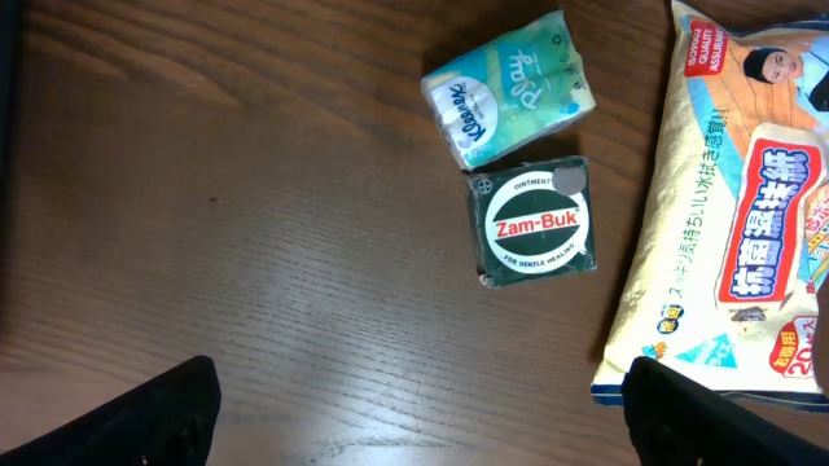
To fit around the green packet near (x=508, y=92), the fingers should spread 5.1 centimetres.
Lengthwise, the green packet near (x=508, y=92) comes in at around 7.6 centimetres.
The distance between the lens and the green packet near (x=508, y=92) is 20.3 centimetres.
